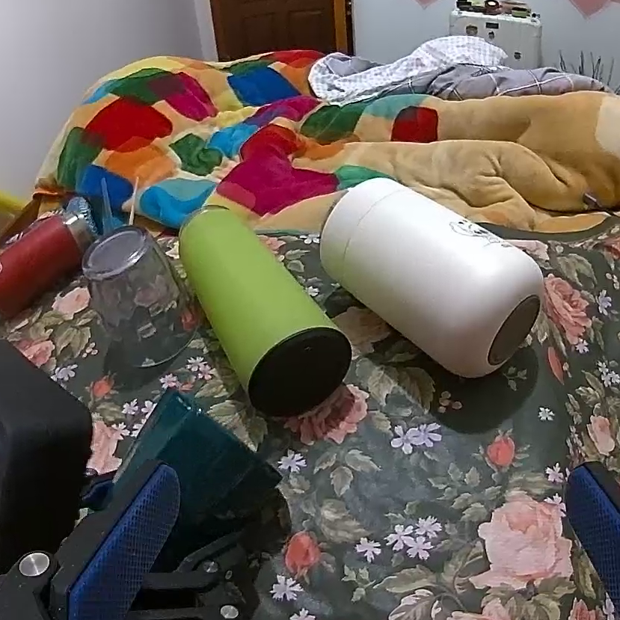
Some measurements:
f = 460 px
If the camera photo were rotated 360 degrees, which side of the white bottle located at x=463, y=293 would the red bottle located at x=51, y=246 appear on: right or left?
left
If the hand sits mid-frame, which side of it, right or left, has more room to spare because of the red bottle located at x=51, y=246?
right
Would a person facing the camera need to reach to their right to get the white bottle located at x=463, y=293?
no
